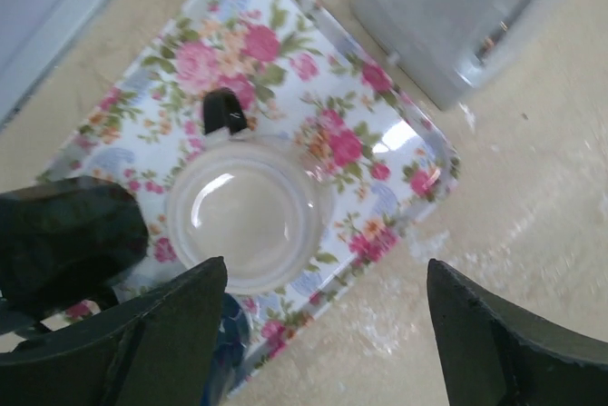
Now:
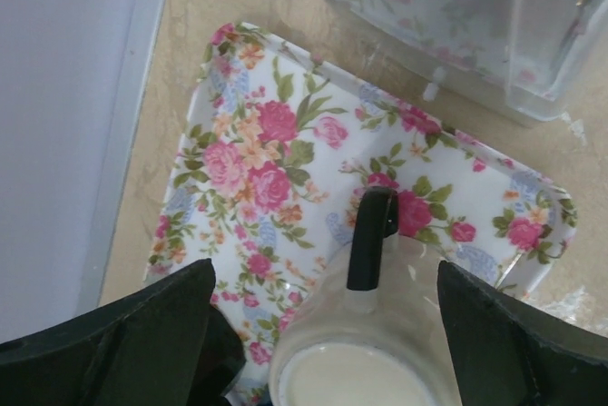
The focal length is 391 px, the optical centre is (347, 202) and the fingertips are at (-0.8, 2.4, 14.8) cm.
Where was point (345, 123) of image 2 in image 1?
[318, 63]
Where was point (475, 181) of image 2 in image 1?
[399, 135]
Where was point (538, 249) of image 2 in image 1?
[428, 193]
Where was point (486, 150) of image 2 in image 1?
[417, 111]
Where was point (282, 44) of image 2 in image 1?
out of view
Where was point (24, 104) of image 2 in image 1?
out of view
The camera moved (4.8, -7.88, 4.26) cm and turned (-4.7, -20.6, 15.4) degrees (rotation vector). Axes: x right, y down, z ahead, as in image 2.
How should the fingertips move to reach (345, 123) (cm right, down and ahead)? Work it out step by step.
Same point in image 1: (318, 63)
Lens distortion: small
With the camera's turn undone = (318, 63) rotated by (4.7, 20.6, -15.4) degrees = (418, 16)
Parallax in y = 16 - 123 = -107 px
Pixels from centre = 16 - 202 = -186 px
Depth = (focal length × move down - pixels from centre × move ahead) / parallax = (391 × (-7.88) - (-186) × 4.26) / (-107) = (-3081.08 - (-792.36)) / (-107) = -2288.72 / (-107) = 21.4 cm
Right of the camera = (x - centre x) × depth / focal length = (345 - 347) × 21.4 / 391 = -0.1 cm
Down from the camera = (y - centre y) × depth / focal length = (123 - 202) × 21.4 / 391 = -4.3 cm
From the fingertips = (right, down, depth) - fingertips = (-0.1, -4.3, 21.4) - (-0.8, 2.4, 14.8) = (0.7, -6.7, 6.6) cm
Between the fingers? no
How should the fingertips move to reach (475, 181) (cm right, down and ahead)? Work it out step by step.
Same point in image 1: (399, 135)
Lens distortion: small
With the camera's turn undone = (399, 135) rotated by (4.7, 20.6, -15.4) degrees = (529, 58)
Parallax in y = 58 - 181 = -123 px
Pixels from centre = 58 - 202 = -144 px
Depth = (focal length × move down - pixels from centre × move ahead) / parallax = (391 × (-7.88) - (-144) × 4.26) / (-123) = (-3081.08 - (-613.44)) / (-123) = -2467.64 / (-123) = 20.1 cm
Right of the camera = (x - centre x) × depth / focal length = (475 - 347) × 20.1 / 391 = 6.6 cm
Down from the camera = (y - centre y) × depth / focal length = (181 - 202) × 20.1 / 391 = -1.1 cm
From the fingertips = (right, down, depth) - fingertips = (6.6, -1.1, 20.1) - (-0.8, 2.4, 14.8) = (7.4, -3.5, 5.3) cm
Between the fingers? no
